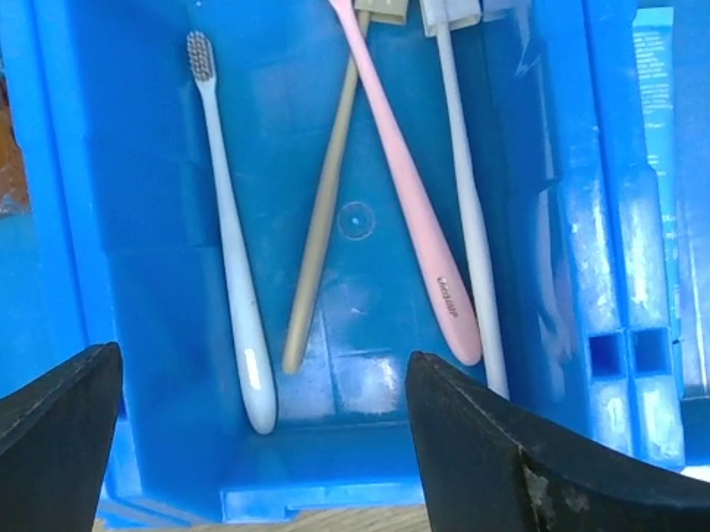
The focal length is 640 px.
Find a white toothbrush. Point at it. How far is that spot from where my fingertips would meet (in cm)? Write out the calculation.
Where the fingertips would meet: pixel (258, 364), depth ≈ 14.9 cm
White toothbrush: pixel (243, 305), depth ≈ 28.9 cm
Ahead = object depth - fingertip depth = 28.9 - 14.9 = 14.0 cm
Right of the fingertips ≈ -0.9 cm
Down from the fingertips ≈ -1.1 cm
Straight-line distance = sqrt(ahead^2 + right^2 + down^2) = sqrt(14.0^2 + (-0.9)^2 + (-1.1)^2) = 14.1 cm
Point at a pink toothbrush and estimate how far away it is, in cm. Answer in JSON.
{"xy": [438, 267], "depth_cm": 26.7}
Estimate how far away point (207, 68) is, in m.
0.281
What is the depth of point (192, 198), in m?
0.274
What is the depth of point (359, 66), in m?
0.263
